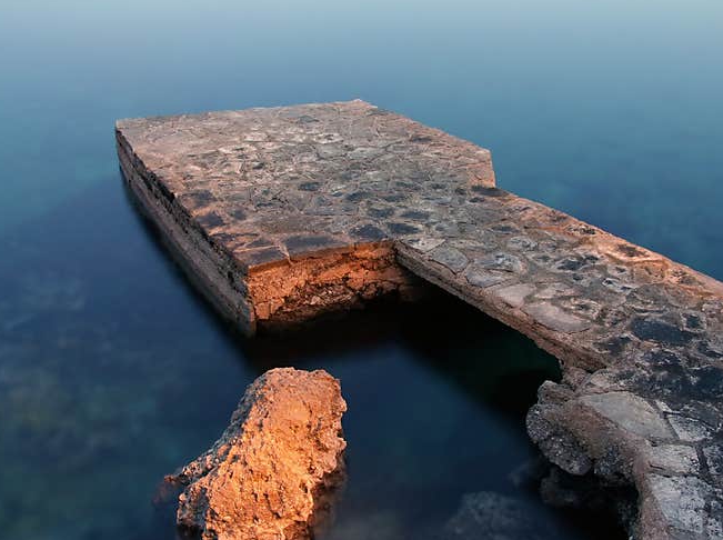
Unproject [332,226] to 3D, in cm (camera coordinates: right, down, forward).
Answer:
(-23, -34, 629)

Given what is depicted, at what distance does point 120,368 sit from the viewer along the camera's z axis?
597cm

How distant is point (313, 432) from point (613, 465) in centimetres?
167

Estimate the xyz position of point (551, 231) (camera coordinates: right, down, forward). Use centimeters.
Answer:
(144, -29, 599)

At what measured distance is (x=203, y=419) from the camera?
17.5 feet

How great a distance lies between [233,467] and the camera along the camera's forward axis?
4.10 metres

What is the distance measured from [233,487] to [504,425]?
1.92 m

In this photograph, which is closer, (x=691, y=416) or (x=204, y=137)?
(x=691, y=416)

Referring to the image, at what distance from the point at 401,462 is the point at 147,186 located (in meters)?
4.78

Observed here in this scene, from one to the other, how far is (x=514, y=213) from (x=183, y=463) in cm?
318

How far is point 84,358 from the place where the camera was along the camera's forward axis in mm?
6116

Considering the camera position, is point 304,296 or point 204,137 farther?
point 204,137

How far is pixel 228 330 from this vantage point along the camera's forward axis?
6299 millimetres

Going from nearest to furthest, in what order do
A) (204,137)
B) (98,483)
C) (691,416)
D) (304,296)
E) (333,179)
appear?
(691,416) < (98,483) < (304,296) < (333,179) < (204,137)

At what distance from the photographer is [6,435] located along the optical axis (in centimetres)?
523

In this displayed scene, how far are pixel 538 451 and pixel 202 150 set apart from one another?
4.92 meters

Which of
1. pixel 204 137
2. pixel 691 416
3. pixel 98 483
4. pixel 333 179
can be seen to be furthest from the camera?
pixel 204 137

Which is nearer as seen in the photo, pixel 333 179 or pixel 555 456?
pixel 555 456

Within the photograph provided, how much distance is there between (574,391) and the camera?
448 centimetres

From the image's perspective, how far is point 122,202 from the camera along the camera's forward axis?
938 centimetres

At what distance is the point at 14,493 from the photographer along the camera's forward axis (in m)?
4.71

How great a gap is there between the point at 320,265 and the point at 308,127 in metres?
3.29

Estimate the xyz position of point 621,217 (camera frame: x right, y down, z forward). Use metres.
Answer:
(2.96, -0.60, 9.00)
